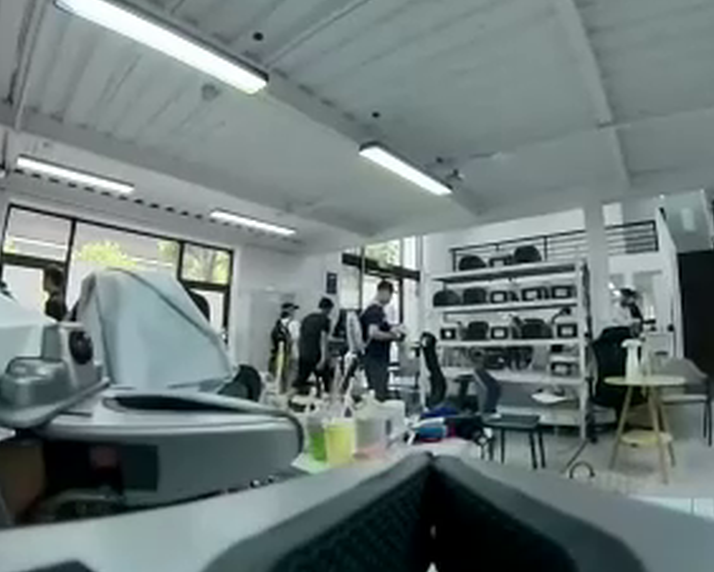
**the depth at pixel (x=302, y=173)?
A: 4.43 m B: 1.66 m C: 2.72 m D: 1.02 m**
A

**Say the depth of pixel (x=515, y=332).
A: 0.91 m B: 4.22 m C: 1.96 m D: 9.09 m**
B

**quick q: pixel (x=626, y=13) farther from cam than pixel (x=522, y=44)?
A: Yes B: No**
B

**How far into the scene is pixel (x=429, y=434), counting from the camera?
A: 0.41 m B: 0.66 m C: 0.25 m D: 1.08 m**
D

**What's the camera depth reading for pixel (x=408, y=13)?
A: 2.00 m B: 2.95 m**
A

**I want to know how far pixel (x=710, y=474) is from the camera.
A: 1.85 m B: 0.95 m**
A

